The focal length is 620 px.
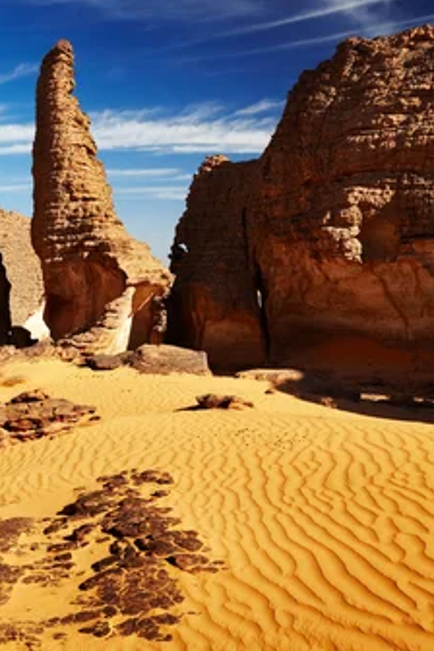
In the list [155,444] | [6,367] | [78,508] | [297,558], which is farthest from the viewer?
[6,367]

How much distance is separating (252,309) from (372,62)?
806 centimetres

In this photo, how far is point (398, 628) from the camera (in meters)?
3.69

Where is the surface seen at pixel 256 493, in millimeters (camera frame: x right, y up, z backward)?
(432, -1834, -6682)

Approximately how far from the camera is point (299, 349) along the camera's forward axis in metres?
19.8

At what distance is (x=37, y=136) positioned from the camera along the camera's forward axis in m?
20.4

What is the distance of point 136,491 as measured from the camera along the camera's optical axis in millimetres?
7147

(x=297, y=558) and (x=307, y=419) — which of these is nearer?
(x=297, y=558)

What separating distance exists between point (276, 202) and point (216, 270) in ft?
10.3

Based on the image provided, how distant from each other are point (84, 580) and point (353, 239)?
14485 mm

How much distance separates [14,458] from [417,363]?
12.1m

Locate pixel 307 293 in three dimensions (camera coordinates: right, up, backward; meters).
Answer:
(2.76, 0.95, -19.37)

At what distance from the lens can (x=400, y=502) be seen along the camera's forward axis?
5.72m

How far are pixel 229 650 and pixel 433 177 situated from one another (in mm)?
15763

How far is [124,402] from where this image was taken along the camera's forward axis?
43.1 ft

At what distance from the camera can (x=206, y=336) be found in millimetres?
21202

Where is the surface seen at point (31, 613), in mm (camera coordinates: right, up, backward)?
(-1423, -2214, -4591)

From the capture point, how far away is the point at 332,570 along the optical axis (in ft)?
15.2

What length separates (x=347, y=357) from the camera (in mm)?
18815

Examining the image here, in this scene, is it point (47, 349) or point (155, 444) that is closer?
point (155, 444)

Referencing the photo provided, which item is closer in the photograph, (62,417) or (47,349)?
(62,417)

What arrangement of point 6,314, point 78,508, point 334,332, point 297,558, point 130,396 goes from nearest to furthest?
point 297,558 < point 78,508 < point 130,396 < point 334,332 < point 6,314

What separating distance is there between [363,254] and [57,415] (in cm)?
1047
